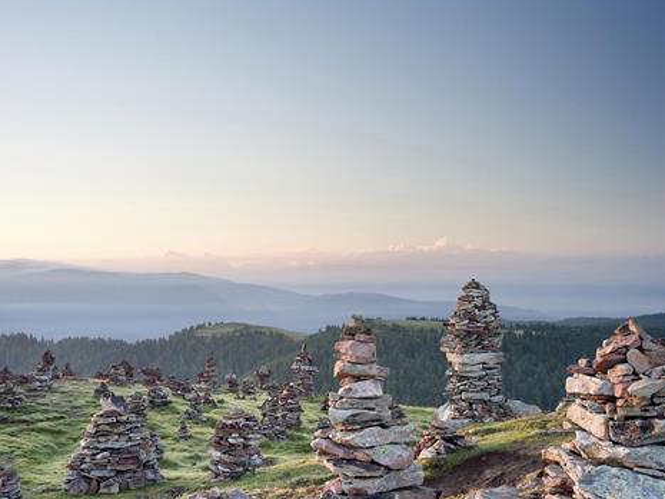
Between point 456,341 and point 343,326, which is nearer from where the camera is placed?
point 343,326

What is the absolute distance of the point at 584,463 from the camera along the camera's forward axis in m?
14.3

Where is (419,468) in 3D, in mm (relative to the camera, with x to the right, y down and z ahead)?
(2539, 6350, 15538)

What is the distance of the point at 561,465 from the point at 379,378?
19.8 feet

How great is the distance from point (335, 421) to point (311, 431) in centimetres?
5218

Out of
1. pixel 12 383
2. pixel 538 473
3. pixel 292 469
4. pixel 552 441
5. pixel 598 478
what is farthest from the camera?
pixel 12 383

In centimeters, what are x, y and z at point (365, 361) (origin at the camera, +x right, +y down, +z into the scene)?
(96, 320, 1544)

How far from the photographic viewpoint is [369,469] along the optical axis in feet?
48.2

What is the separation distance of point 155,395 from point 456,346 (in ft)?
164

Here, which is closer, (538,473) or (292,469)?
(538,473)

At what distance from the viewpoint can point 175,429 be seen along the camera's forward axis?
61.8 m

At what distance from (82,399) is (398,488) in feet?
229

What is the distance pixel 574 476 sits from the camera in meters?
14.3

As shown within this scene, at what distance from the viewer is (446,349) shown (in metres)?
39.2

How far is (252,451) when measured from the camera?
38.7m

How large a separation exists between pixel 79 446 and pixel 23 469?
310 inches

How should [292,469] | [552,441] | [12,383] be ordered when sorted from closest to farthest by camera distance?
1. [552,441]
2. [292,469]
3. [12,383]

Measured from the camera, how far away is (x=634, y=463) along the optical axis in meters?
13.6

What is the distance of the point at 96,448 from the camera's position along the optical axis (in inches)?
1516

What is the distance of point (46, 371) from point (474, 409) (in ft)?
224

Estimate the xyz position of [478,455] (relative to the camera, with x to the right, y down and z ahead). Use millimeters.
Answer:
(6425, 9079, 23454)

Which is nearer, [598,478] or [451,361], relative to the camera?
[598,478]

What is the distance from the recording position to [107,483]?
1493 inches
